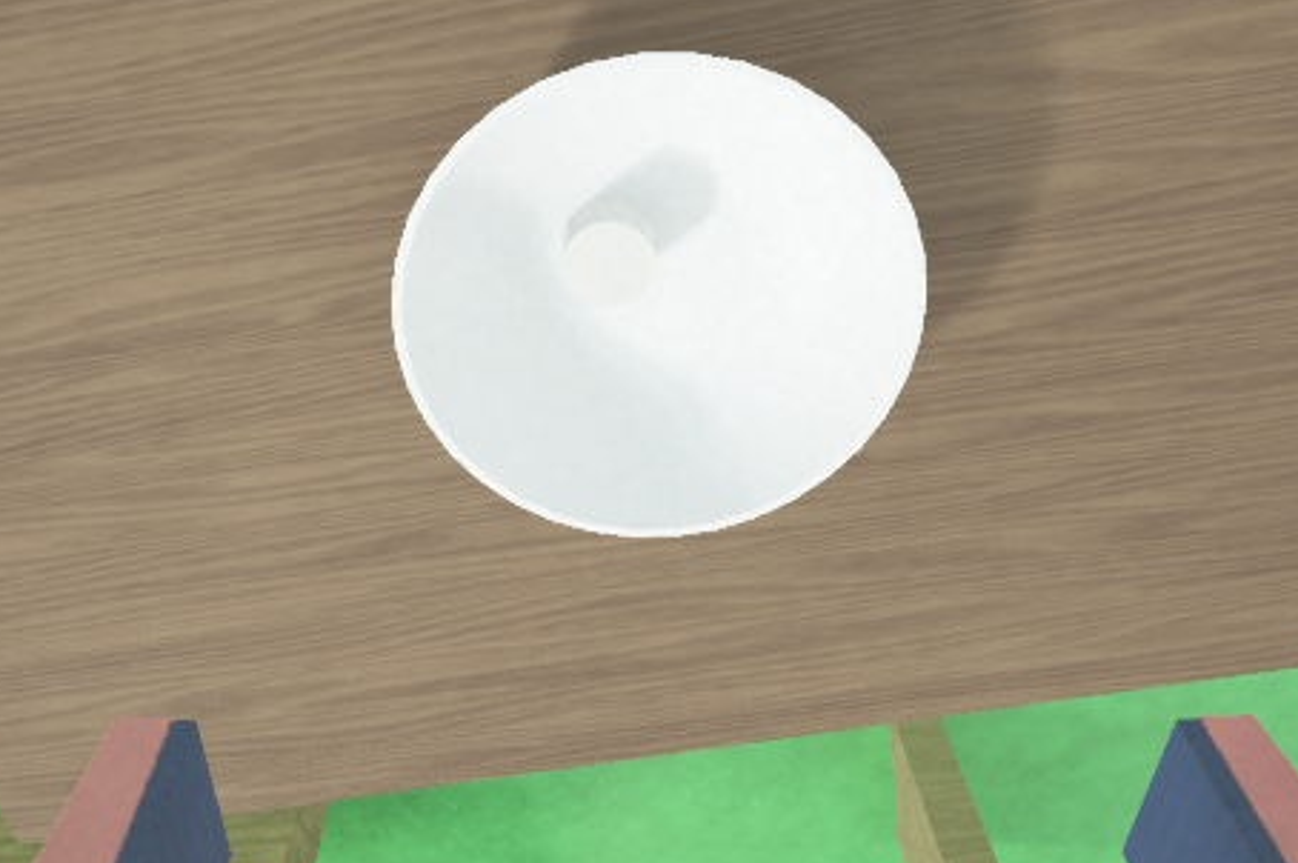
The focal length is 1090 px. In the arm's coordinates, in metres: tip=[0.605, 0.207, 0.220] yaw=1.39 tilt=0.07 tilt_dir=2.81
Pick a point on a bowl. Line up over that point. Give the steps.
Bowl: pixel (721, 324)
Spot straight below the gripper: (605, 104)
Error right in the picture ≈ 0.042 m
Error up in the picture ≈ -0.082 m
Picture right, in the arm's axes = (cos(yaw), sin(yaw)) = (cos(1.39), sin(1.39)) = (0.180, 0.984)
Picture up, in the arm's axes = (-sin(yaw), cos(yaw)) = (-0.984, 0.180)
Move = error right * picture right + error up * picture up = 0.042 * (0.180, 0.984) + (-0.082) * (-0.984, 0.180) = (0.088, 0.027) m
New position = tip + move = (0.605, 0.207) + (0.088, 0.027) = (0.693, 0.234) m
Distance to move = sqrt(0.088^2 + 0.027^2) = 0.092 m
Lined up to begin with (within 0.02 m)? 0.092 >= 0.02, so no
